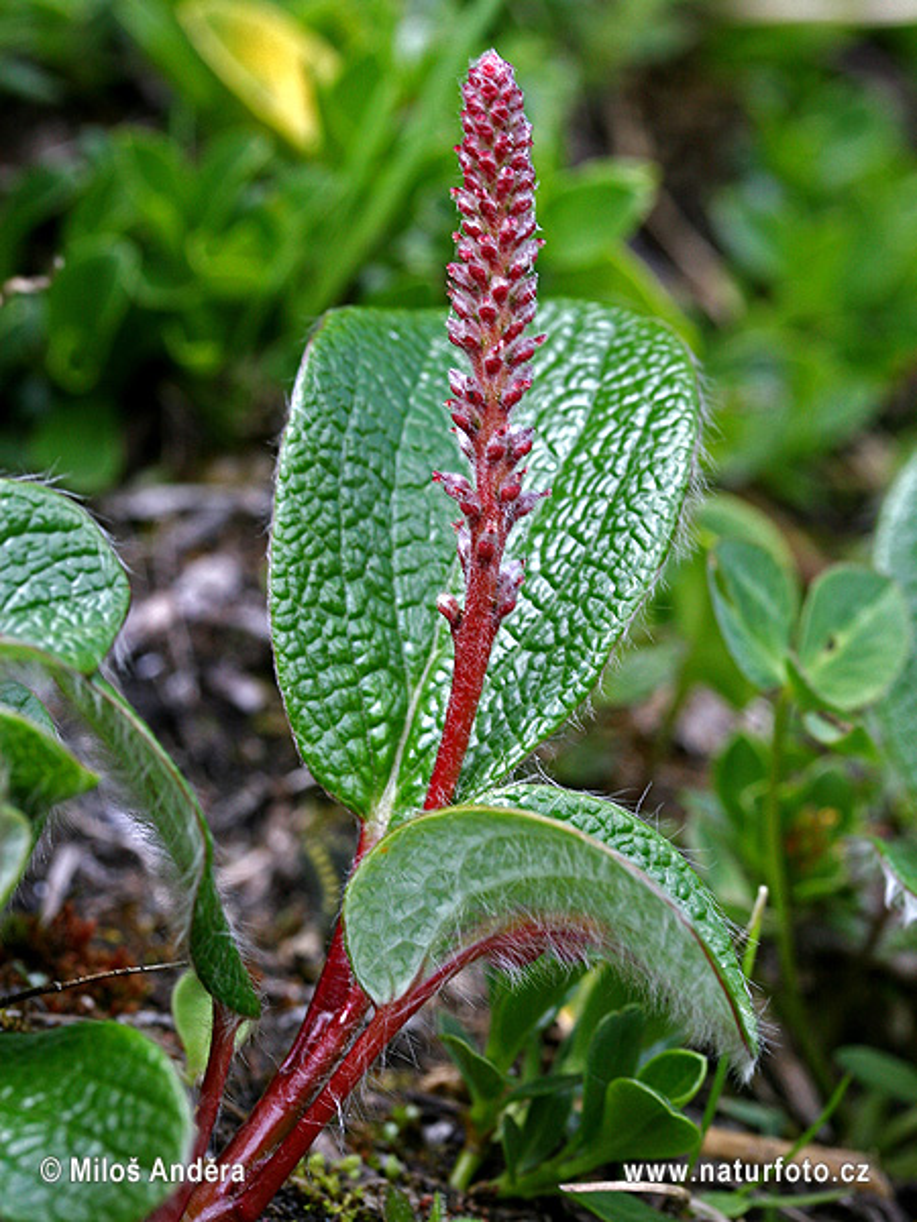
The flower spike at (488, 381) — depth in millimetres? 110 millimeters
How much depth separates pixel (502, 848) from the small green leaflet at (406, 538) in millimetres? 23 millimeters
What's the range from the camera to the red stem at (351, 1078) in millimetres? 112 millimeters
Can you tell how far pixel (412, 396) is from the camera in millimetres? 134 millimeters
